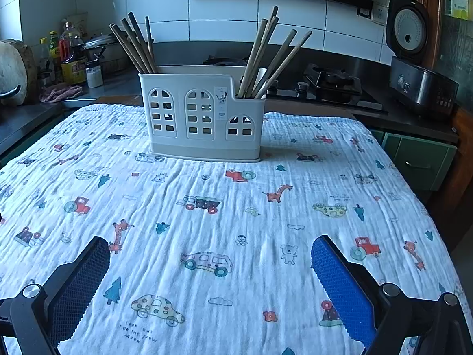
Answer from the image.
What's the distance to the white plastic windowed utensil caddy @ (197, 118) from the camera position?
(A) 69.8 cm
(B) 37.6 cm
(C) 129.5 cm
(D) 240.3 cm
(B)
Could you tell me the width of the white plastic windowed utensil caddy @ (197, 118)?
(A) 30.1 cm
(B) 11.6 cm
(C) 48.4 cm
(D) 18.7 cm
(D)
